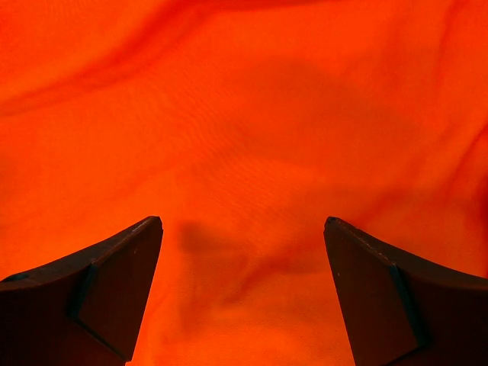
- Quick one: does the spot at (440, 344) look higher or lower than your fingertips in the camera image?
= lower
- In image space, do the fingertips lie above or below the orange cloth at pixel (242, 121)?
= below
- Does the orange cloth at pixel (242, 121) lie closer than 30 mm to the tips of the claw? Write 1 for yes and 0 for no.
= 0
